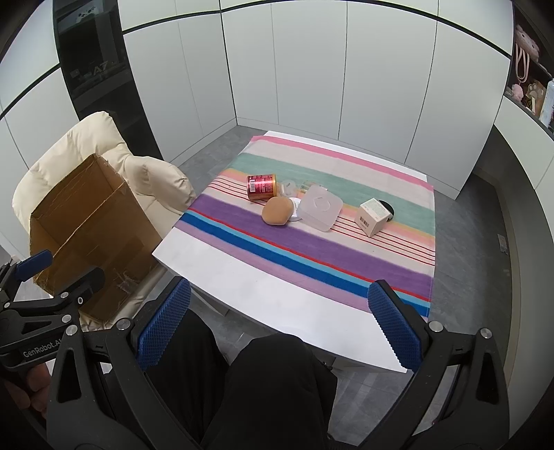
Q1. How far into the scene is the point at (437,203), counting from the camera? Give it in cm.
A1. 111 centimetres.

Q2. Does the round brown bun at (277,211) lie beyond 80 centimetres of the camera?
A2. No.

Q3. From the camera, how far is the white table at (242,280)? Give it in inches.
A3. 15 inches.

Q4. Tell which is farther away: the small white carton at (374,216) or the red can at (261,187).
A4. The red can.

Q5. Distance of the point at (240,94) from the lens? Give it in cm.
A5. 149 centimetres.

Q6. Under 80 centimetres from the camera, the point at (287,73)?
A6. No.

